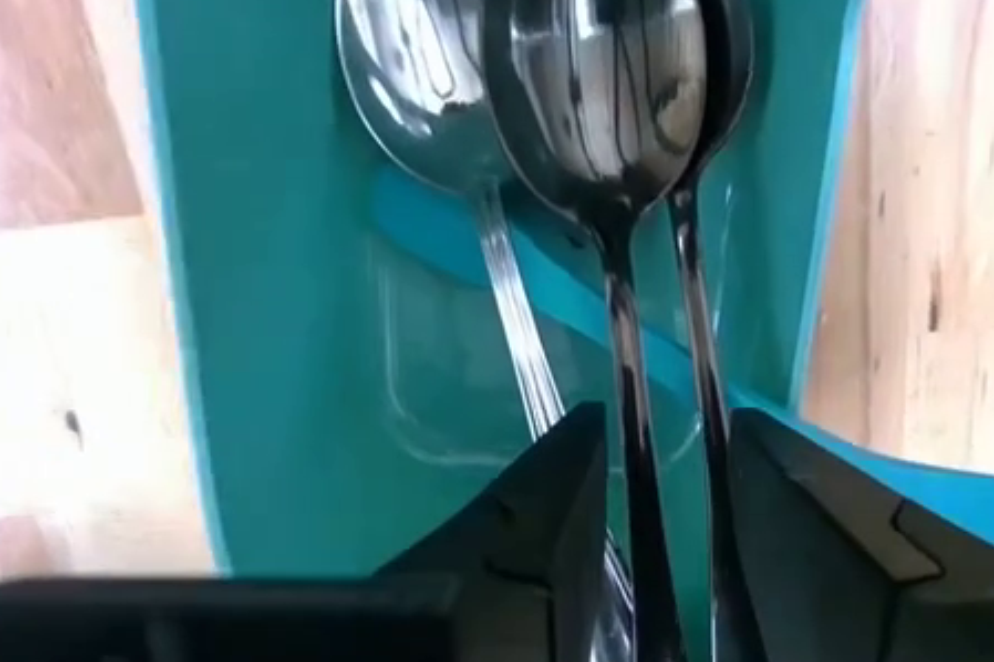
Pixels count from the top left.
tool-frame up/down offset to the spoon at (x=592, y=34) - 5.7 centimetres up
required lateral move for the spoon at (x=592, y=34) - left
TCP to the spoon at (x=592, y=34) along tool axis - 2.9 centimetres
